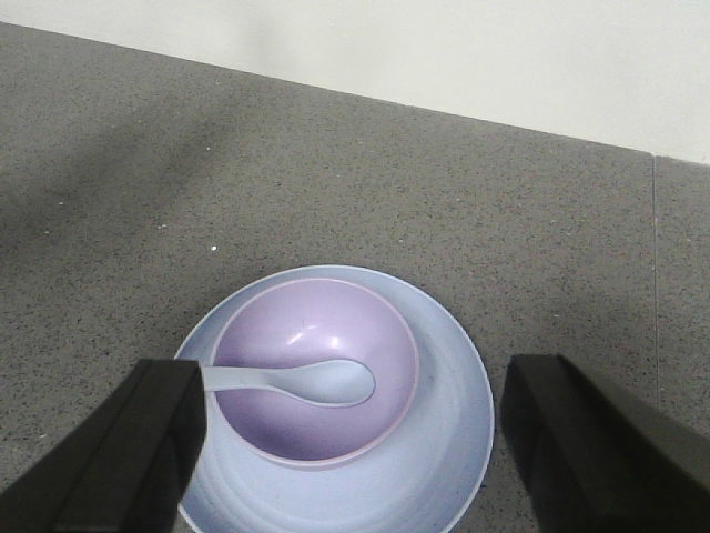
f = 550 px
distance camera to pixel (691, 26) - 0.49 m
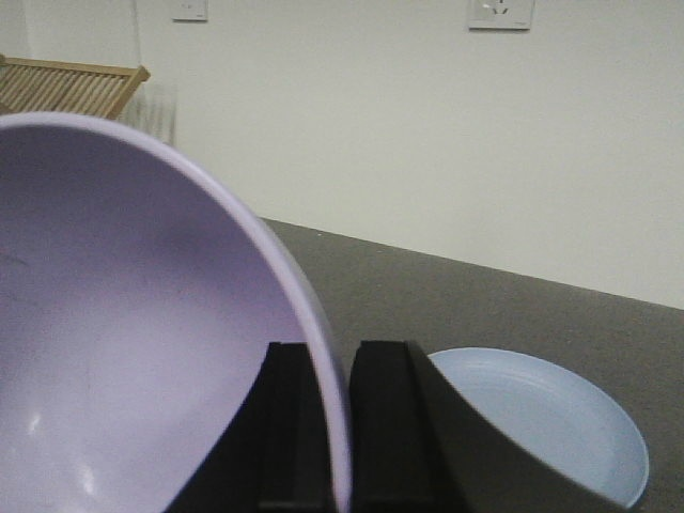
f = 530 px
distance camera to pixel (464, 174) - 0.83 m
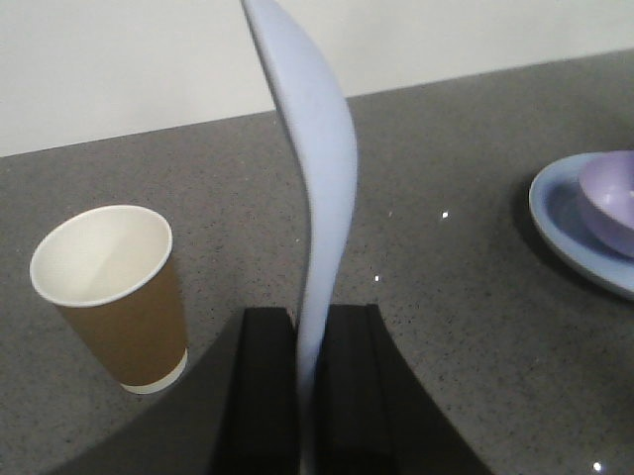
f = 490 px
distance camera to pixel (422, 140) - 0.64 m
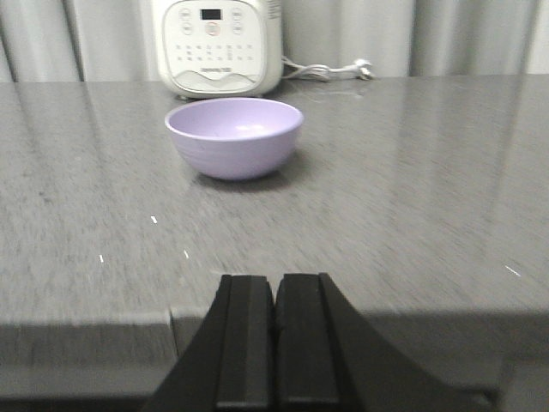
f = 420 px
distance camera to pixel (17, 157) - 0.49 m
